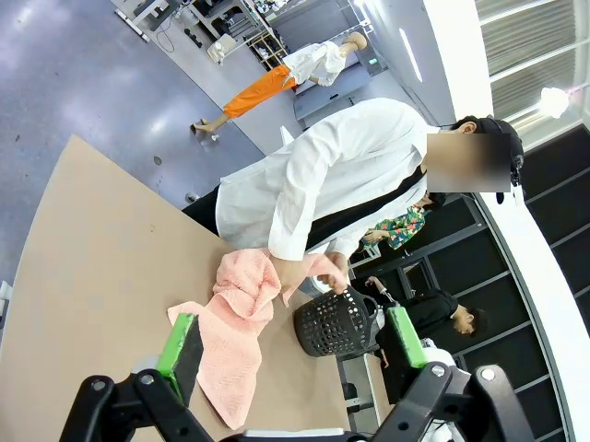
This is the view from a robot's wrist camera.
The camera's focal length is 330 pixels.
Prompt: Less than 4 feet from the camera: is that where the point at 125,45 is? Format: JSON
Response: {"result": false}

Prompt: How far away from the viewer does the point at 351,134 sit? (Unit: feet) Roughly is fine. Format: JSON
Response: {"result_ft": 3}

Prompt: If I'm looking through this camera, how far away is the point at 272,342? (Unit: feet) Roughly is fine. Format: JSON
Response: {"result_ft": 3}

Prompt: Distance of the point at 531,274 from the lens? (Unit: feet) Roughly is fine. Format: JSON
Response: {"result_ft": 12}

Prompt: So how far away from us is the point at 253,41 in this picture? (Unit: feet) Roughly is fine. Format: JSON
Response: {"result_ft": 17}

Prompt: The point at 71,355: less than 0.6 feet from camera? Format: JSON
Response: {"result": false}

